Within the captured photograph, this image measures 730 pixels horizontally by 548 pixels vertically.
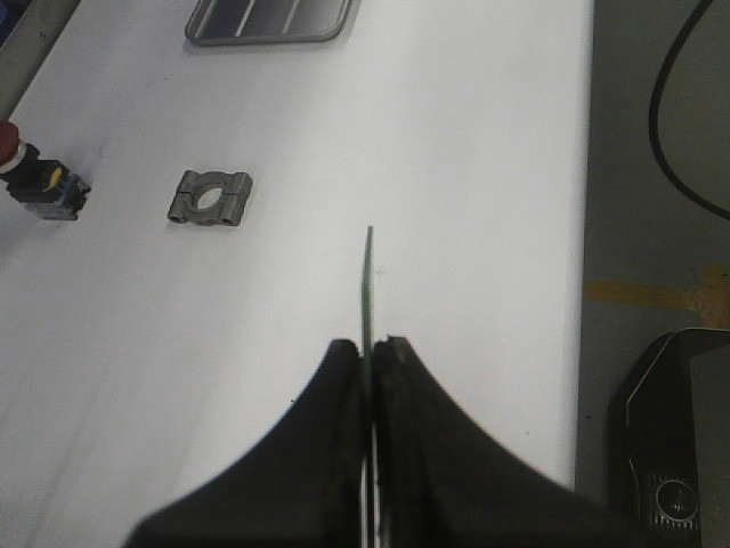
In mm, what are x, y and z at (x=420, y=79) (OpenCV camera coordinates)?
(40, -124, 408)

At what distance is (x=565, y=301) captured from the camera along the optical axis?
0.305m

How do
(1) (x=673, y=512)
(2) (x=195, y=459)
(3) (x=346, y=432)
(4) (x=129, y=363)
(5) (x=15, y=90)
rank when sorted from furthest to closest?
(1) (x=673, y=512) > (5) (x=15, y=90) > (4) (x=129, y=363) > (2) (x=195, y=459) > (3) (x=346, y=432)

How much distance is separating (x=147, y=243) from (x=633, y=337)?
0.812 meters

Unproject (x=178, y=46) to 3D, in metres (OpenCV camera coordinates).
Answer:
(-0.163, -0.178, 0.494)

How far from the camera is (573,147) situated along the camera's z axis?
0.349 metres

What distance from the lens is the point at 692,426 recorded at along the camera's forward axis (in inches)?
28.51

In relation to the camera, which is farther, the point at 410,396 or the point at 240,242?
the point at 240,242

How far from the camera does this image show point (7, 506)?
0.329 m

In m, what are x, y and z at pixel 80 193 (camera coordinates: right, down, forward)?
(-0.214, -0.043, 0.425)

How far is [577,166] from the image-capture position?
34.2 cm

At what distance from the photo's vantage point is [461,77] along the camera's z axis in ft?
1.308

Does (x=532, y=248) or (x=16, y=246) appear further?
(x=16, y=246)

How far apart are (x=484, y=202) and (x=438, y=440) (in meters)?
0.285

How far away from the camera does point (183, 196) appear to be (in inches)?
15.57

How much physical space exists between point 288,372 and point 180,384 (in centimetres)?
6.8

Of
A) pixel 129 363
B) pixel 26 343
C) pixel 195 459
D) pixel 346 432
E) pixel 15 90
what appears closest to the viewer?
pixel 346 432

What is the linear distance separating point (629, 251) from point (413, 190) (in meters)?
0.761

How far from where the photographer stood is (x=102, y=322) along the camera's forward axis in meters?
0.374

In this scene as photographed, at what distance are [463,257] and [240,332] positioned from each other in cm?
14.3

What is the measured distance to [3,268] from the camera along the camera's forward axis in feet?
1.369

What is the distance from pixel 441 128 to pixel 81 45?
14.34 inches

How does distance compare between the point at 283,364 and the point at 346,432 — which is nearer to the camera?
the point at 346,432
